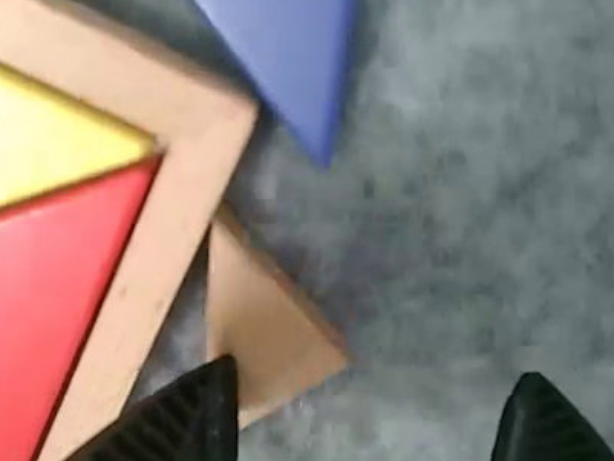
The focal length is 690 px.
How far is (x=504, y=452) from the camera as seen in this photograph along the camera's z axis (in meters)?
0.104

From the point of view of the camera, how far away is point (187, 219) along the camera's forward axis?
10.5 cm

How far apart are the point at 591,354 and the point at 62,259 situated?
9.2 centimetres

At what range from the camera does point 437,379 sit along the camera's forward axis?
128 mm

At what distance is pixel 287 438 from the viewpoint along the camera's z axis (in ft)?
0.434

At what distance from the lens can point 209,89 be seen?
98 mm

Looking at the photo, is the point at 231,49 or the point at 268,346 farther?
the point at 268,346

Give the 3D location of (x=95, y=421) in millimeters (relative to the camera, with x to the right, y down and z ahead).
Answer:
(-37, 34, 119)

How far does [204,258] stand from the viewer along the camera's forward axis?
118 mm

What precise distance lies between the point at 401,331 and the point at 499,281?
1.9cm

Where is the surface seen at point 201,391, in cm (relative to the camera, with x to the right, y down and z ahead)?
(-1.7, 2.6, 11.2)

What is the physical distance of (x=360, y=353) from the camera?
0.412 ft

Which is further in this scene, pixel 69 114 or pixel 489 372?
pixel 489 372

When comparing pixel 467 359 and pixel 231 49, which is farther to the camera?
pixel 467 359

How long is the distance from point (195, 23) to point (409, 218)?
4.6 cm

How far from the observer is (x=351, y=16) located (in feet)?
0.314

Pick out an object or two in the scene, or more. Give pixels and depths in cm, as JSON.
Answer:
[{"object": "tan triangle", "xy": [264, 326], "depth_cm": 11.6}]
